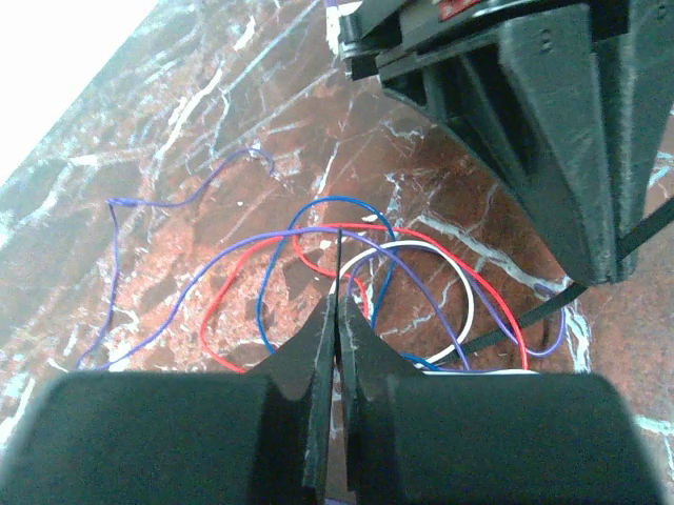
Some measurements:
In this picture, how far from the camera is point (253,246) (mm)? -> 252
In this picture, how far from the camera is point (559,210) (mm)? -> 118
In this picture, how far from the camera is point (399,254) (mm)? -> 206
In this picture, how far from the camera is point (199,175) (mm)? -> 317
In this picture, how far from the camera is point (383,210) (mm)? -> 225
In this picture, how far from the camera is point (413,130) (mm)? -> 247
